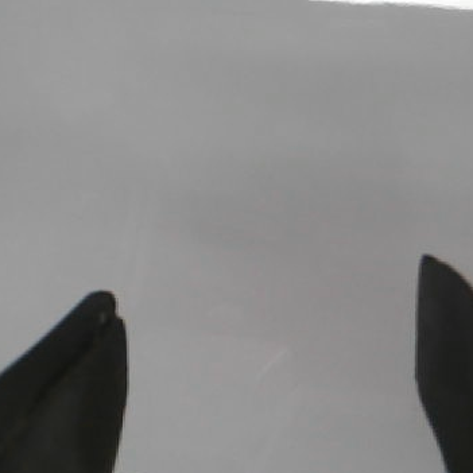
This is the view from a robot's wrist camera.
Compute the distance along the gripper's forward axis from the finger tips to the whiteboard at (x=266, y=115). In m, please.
0.258
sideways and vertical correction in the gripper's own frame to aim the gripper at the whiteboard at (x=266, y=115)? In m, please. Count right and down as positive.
(-0.002, 0.040)
